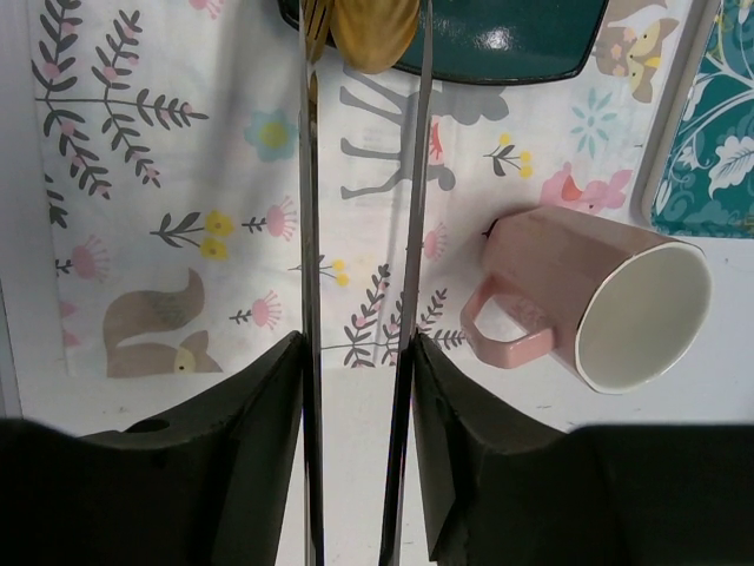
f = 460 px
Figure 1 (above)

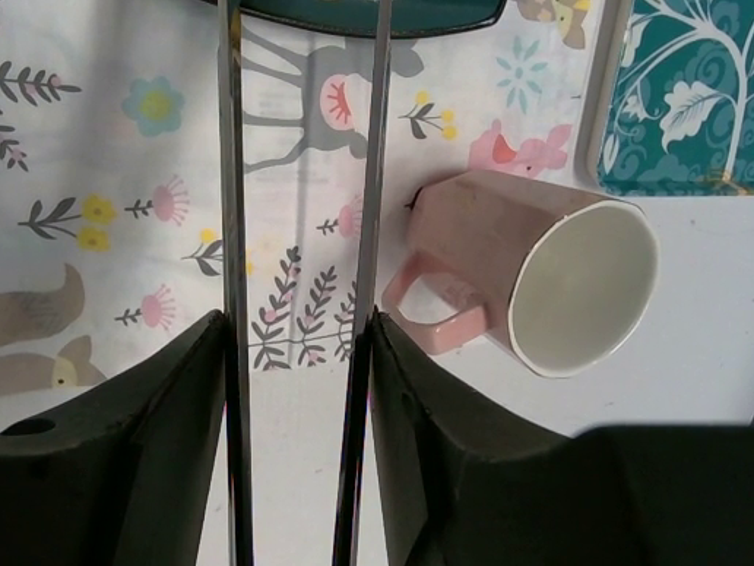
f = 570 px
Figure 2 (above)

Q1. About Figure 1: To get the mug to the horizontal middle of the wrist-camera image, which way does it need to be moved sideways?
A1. Left

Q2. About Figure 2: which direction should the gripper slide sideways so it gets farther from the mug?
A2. Left

